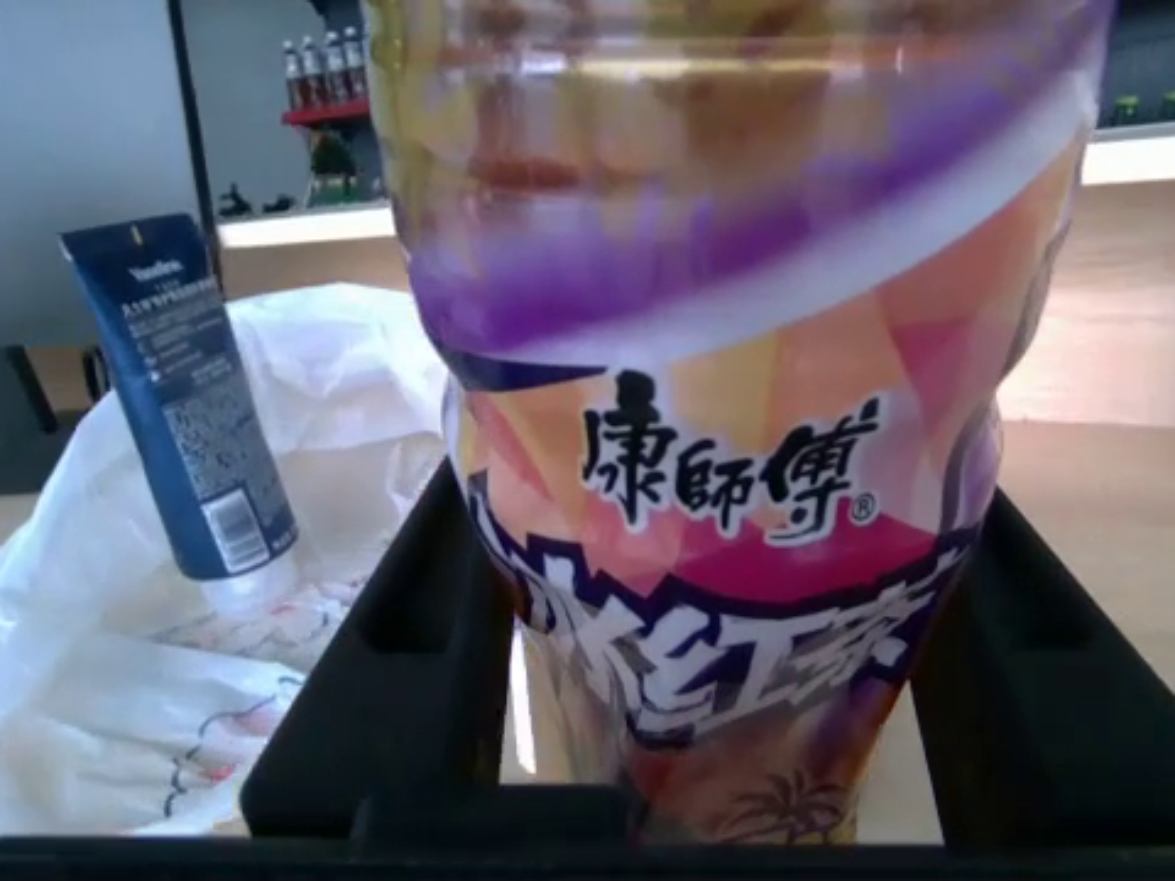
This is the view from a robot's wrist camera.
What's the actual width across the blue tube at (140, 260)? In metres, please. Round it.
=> Looks like 0.06 metres.
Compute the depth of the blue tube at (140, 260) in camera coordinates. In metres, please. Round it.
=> About 0.36 metres from the camera.
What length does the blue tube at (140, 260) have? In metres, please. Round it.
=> Roughly 0.19 metres at its longest.
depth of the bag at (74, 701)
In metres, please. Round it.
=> It's 0.33 metres away.
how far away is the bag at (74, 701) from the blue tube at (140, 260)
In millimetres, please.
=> I'd say 191 millimetres.
